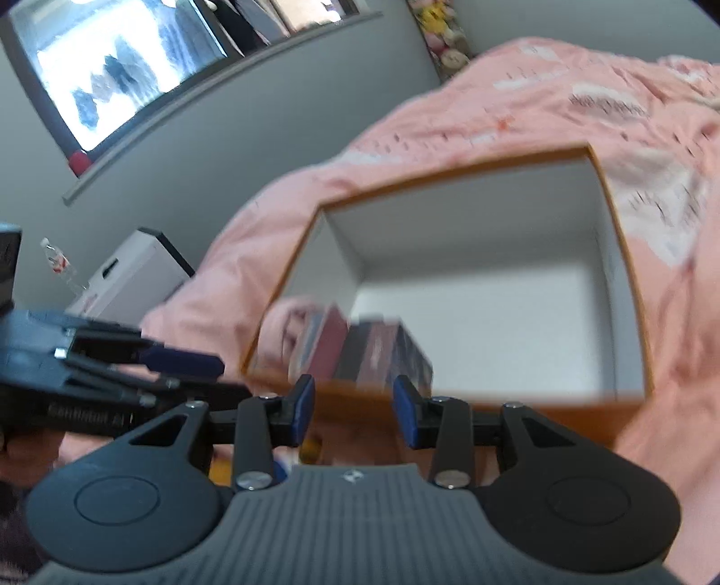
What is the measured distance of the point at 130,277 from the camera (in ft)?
2.258

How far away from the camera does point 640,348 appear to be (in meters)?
0.135

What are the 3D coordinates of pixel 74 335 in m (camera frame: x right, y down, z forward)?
(-0.170, 0.021, 0.151)

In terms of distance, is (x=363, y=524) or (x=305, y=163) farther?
(x=305, y=163)

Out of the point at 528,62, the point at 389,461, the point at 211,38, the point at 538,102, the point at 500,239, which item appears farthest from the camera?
the point at 211,38

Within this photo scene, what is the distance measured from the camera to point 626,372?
6.57 inches

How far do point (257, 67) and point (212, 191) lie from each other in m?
0.630

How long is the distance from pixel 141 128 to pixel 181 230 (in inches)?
19.30

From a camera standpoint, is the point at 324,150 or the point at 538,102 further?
the point at 324,150

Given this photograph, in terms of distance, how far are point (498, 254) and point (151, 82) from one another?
7.038 ft

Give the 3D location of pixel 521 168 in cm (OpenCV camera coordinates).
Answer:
(15.0, -11.8, 25.9)

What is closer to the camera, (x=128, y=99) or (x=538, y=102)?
(x=538, y=102)

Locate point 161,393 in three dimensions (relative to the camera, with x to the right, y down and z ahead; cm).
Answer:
(-9.3, 4.4, 13.9)

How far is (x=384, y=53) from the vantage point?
1580 millimetres

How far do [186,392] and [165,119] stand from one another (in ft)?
4.655

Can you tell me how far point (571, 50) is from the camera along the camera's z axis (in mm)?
744

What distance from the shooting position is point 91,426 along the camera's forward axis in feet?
0.326

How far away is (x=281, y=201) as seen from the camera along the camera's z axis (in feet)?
1.513

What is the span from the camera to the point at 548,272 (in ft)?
0.989

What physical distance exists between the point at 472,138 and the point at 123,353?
613mm

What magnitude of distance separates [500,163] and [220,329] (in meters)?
0.313

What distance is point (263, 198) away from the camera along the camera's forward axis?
503 millimetres

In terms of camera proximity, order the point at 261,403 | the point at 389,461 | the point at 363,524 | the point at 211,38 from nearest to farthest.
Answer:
the point at 363,524, the point at 261,403, the point at 389,461, the point at 211,38
